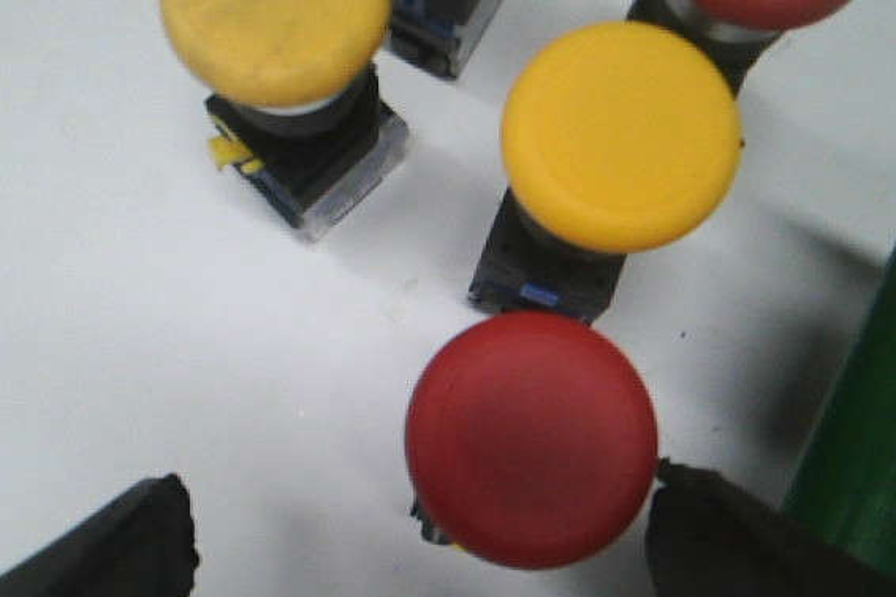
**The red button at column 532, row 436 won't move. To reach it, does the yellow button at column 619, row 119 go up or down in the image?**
down

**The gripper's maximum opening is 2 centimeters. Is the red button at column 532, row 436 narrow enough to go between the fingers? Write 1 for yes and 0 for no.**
0

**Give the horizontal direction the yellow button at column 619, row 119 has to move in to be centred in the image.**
left

